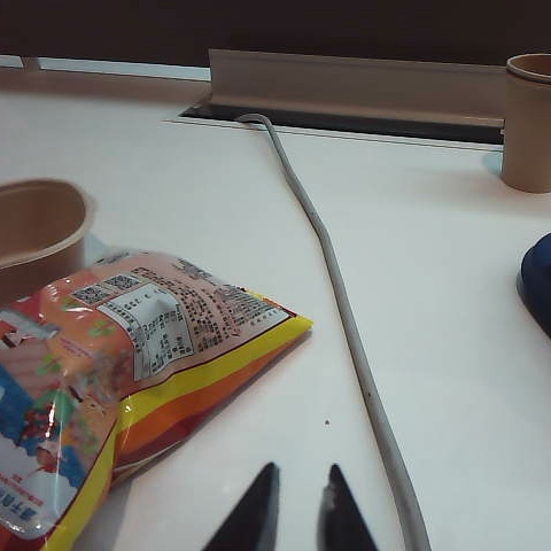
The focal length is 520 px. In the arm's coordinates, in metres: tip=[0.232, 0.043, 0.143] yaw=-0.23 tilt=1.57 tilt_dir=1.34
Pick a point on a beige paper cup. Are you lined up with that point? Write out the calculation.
Beige paper cup: at (546, 119)
Where the gripper would land if it went straight down: below the image
Offset right in the image ≈ 0.157 m
Offset up in the image ≈ 0.355 m
Image right, in the arm's axes = (cos(yaw), sin(yaw)) = (cos(-0.23), sin(-0.23)) = (0.974, -0.228)
Image up, in the arm's axes = (-sin(yaw), cos(yaw)) = (0.228, 0.974)
Move = offset right × image right + offset up × image up = 0.157 × (0.974, -0.228) + 0.355 × (0.228, 0.974) = (0.234, 0.310) m
Goal = tip + move = (0.232, 0.043) + (0.234, 0.310) = (0.466, 0.353) m
Distance to move = √(0.234² + 0.310²) = 0.388 m
Lined up (within 0.02 m)? 0.388 ≥ 0.02, so no
